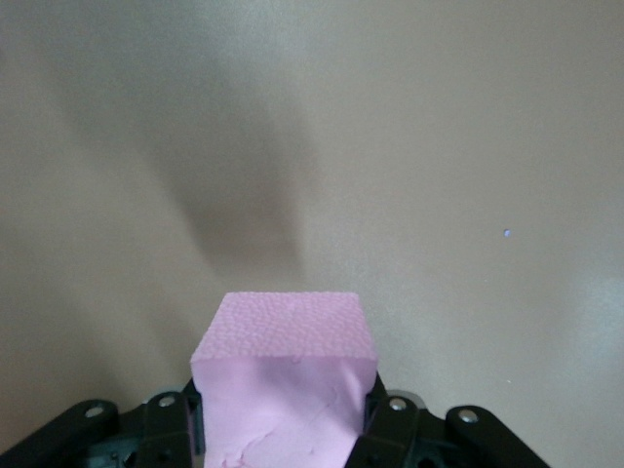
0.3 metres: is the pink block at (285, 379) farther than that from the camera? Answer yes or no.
No
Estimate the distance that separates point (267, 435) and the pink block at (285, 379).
That's roughly 0.021 metres.
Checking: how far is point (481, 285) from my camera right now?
I'd say 0.288 metres.
